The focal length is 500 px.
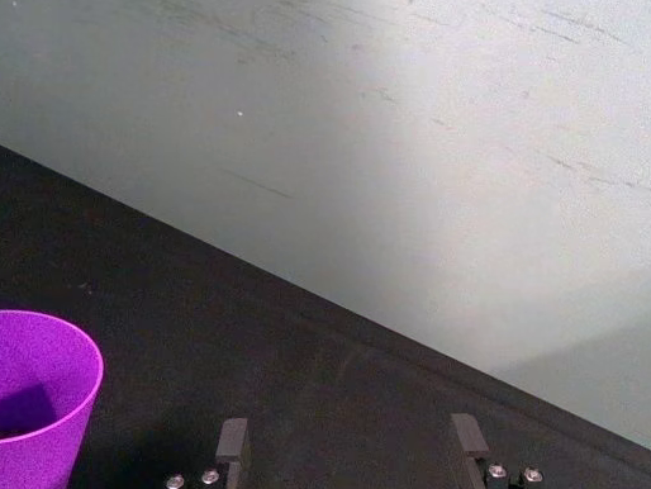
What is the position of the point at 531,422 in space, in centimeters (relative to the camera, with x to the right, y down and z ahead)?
(15.2, 13.1, 36.7)

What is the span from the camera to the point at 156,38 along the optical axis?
2.352 feet

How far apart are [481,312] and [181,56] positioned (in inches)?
22.36

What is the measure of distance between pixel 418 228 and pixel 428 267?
0.061m

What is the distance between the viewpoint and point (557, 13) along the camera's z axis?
563mm

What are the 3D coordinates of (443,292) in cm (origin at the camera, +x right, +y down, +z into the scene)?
(17.1, 6.9, 72.6)

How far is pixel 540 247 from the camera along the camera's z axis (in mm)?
661

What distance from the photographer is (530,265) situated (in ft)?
2.210

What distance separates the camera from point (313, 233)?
75.3cm

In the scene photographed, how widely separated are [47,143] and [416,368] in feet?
2.512

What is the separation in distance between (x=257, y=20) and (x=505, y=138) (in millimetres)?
359

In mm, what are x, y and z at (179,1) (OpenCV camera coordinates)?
(-204, -338, 688)

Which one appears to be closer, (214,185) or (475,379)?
(475,379)

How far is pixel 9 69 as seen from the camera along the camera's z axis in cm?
81.4

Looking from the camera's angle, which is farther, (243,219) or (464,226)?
(243,219)

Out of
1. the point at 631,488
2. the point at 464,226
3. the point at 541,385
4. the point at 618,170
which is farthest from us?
the point at 541,385

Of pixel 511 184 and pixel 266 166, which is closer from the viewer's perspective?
pixel 511 184

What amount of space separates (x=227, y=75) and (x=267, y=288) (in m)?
0.414

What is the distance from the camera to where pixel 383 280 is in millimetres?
748

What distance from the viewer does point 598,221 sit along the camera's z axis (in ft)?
2.057

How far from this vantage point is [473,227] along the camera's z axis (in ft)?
2.227

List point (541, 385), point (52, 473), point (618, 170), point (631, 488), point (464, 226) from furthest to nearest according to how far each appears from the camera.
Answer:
point (541, 385) > point (464, 226) > point (618, 170) > point (631, 488) > point (52, 473)

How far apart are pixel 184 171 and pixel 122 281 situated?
450 mm
